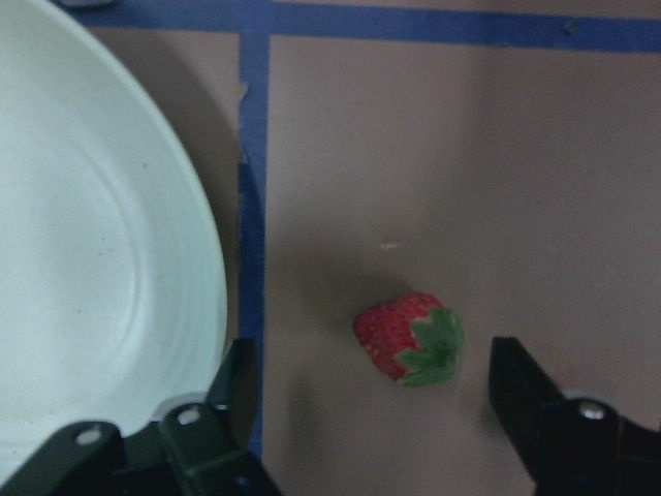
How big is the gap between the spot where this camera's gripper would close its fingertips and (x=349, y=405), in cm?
4.4

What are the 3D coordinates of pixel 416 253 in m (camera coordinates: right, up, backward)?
(0.028, -0.003, -0.175)

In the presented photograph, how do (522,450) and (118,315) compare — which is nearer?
(522,450)

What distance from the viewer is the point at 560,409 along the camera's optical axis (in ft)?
0.362

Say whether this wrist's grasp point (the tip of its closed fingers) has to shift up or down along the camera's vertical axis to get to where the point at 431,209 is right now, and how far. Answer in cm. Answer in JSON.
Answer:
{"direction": "up", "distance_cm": 5.2}

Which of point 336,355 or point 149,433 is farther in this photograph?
point 336,355

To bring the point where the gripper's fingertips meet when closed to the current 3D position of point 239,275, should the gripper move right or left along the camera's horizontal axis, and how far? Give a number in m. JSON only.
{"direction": "left", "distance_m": 0.048}

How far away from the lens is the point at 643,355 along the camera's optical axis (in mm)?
187

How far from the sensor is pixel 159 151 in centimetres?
15.1

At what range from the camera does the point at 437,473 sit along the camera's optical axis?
0.204 metres

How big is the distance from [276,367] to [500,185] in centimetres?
10.8

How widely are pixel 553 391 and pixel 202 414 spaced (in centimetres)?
8.3

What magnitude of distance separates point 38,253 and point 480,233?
0.157m

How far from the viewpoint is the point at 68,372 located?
7.24 inches

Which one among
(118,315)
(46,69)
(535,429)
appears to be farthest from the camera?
(118,315)

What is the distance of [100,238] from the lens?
0.551 feet

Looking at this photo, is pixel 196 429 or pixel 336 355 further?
pixel 336 355

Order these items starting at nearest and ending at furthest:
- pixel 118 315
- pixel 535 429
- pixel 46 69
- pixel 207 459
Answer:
pixel 207 459 < pixel 535 429 < pixel 46 69 < pixel 118 315

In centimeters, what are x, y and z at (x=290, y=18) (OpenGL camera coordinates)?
(-1.5, 7.2, -15.2)

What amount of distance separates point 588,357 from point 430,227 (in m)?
0.082

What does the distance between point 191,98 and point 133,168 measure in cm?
3.0

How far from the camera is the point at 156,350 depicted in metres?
0.177

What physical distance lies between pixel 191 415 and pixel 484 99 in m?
0.129

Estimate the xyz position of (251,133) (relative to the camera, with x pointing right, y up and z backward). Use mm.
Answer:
(-29, 38, -162)

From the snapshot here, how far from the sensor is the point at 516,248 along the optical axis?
0.174 meters

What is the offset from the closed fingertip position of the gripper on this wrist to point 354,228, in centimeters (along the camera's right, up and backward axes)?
(-0.6, 4.5, -1.3)

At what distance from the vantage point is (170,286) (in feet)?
0.555
